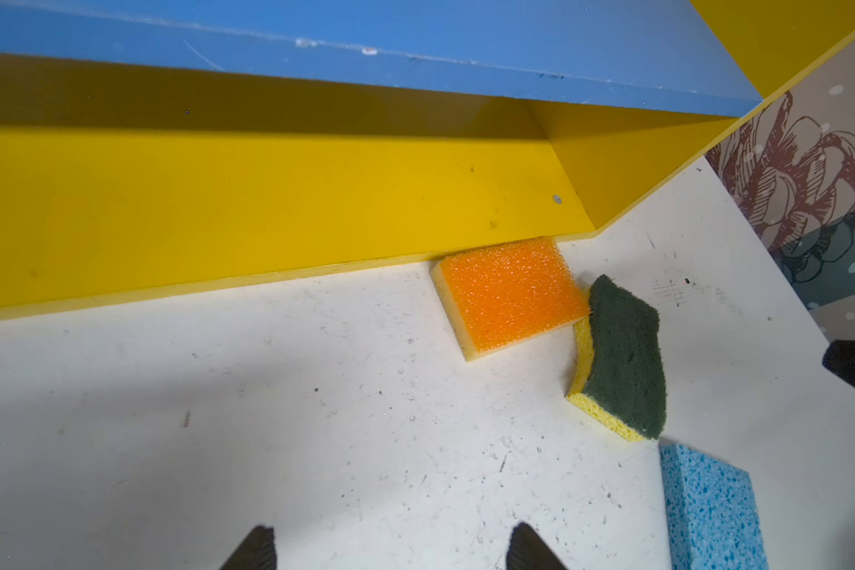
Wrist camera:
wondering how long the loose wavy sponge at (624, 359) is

0.114 m

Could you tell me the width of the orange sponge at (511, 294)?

0.071 m

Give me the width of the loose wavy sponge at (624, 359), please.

0.069 m

